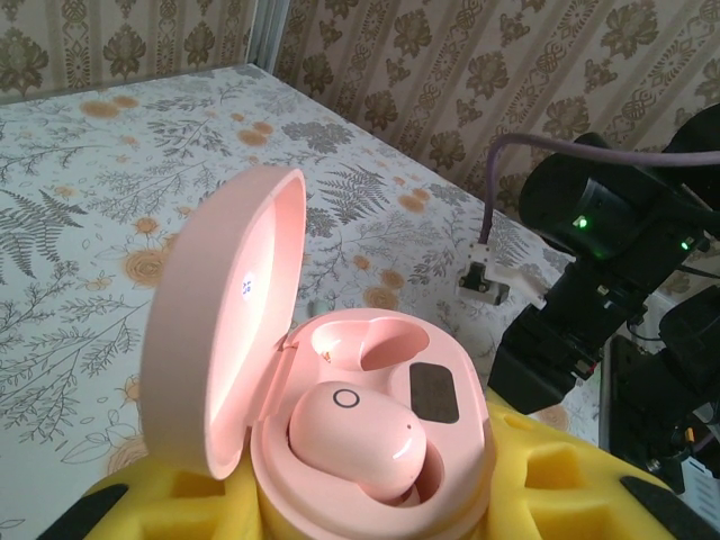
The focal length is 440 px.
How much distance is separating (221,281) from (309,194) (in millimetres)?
513

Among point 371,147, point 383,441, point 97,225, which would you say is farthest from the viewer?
point 371,147

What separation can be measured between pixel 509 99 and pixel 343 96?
0.980 feet

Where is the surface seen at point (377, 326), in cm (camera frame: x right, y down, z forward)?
(0.3, 1.3, 10.1)

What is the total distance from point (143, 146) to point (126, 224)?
140 mm

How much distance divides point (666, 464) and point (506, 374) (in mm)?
227

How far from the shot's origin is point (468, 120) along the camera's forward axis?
0.731m

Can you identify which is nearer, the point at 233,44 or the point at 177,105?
the point at 177,105

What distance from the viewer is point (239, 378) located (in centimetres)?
7.6

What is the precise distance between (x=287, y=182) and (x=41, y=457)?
281 millimetres

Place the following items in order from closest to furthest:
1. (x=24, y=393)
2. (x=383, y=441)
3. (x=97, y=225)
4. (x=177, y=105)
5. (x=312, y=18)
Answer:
(x=383, y=441), (x=24, y=393), (x=97, y=225), (x=177, y=105), (x=312, y=18)

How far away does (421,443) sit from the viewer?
0.212 ft

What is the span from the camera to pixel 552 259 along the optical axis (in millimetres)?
664

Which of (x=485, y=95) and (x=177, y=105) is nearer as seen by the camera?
(x=177, y=105)

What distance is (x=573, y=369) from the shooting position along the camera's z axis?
31.9cm

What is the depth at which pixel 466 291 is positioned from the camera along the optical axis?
0.373 meters

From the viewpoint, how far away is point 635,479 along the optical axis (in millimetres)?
61

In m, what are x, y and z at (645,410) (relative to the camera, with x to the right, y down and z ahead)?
(0.300, 0.148, 0.462)

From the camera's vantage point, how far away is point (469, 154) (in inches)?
29.81

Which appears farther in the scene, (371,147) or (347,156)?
(371,147)

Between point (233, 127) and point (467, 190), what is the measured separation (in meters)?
0.416

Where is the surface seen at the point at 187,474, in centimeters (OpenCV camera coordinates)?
(-2.6, 3.0, 6.4)

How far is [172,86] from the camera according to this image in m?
0.624
